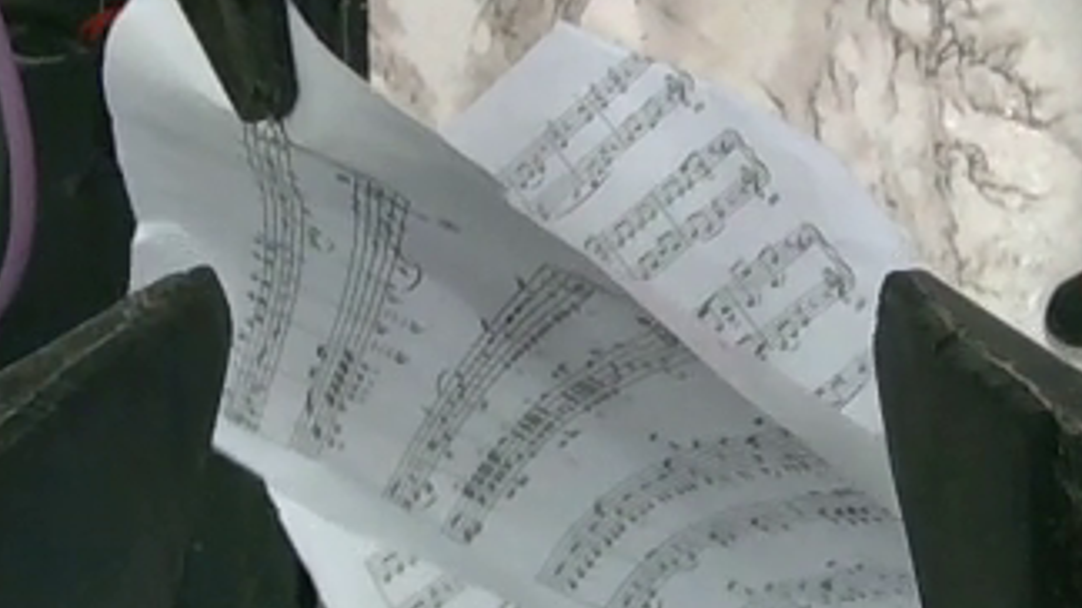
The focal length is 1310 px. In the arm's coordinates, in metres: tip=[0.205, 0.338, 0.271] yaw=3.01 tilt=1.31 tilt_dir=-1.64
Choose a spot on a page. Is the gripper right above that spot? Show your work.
Page: at (342, 212)
Where the gripper would land: (798, 560)
Offset right in the picture ≈ -0.025 m
Offset up in the picture ≈ 0.012 m
Picture right, in the arm's axes = (cos(yaw), sin(yaw)) = (cos(3.01), sin(3.01)) = (-0.991, 0.131)
Picture up, in the arm's axes = (-sin(yaw), cos(yaw)) = (-0.131, -0.991)
Move = offset right × picture right + offset up × picture up = -0.025 × (-0.991, 0.131) + 0.012 × (-0.131, -0.991) = (0.023, -0.015) m
Target = tip + move = (0.205, 0.338) + (0.023, -0.015) = (0.228, 0.323) m
Length of the move = √(0.023² + (-0.015)²) = 0.027 m
Lined up (within 0.02 m)? 0.027 ≥ 0.02, so no
